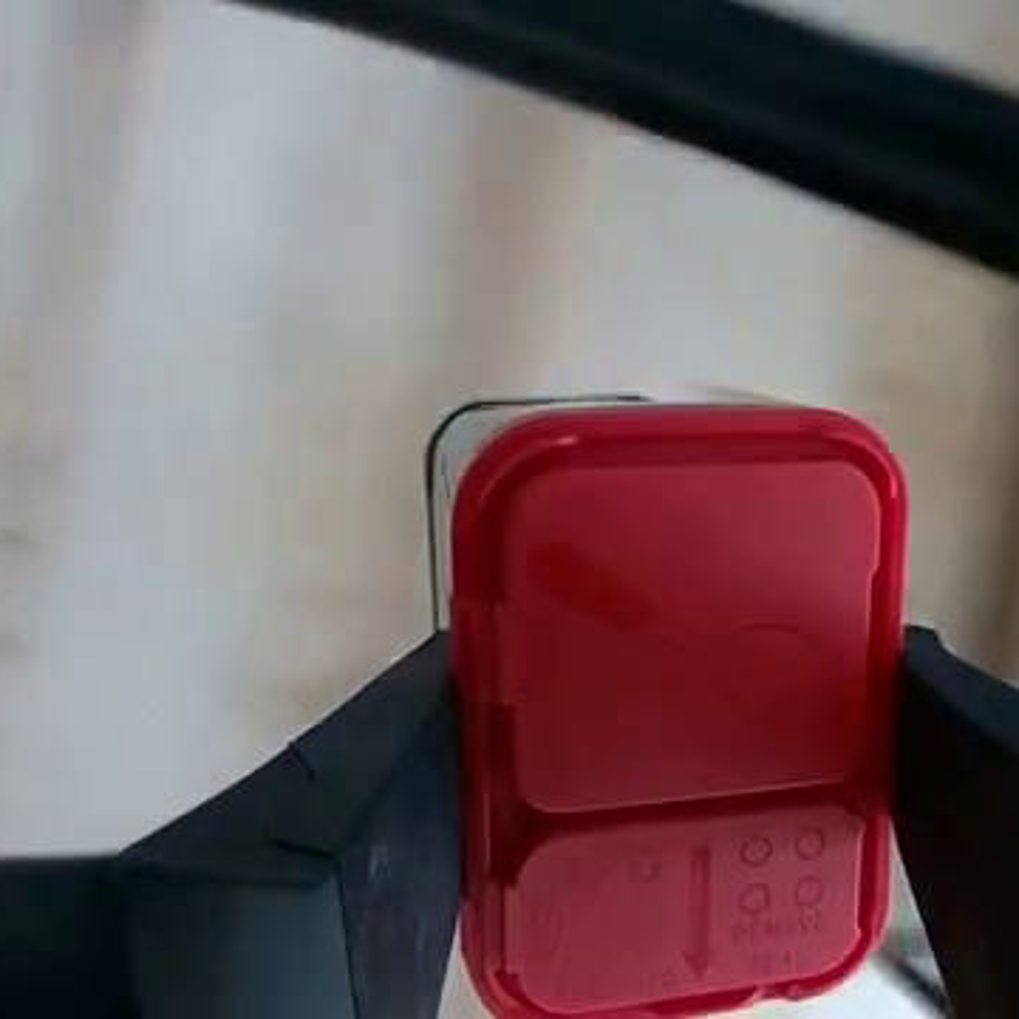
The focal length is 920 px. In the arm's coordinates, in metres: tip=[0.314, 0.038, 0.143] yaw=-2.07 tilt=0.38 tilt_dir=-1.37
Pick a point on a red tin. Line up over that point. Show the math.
Red tin: at (675, 694)
Going straight down, the gripper lands at: (670, 669)
Gap right in the picture ≈ -0.008 m
Gap up in the picture ≈ 0.004 m
Picture right, in the arm's axes = (cos(yaw), sin(yaw)) = (cos(-2.07), sin(-2.07)) = (-0.479, -0.878)
Picture up, in the arm's axes = (-sin(yaw), cos(yaw)) = (0.878, -0.479)
Move = gap right × picture right + gap up × picture up = -0.008 × (-0.479, -0.878) + 0.004 × (0.878, -0.479) = (0.007, 0.005) m
New position = tip + move = (0.314, 0.038) + (0.007, 0.005) = (0.321, 0.043) m
Distance to move = √(0.007² + 0.005²) = 0.009 m
Lined up already (within 0.02 m)? 0.009 < 0.02, so yes
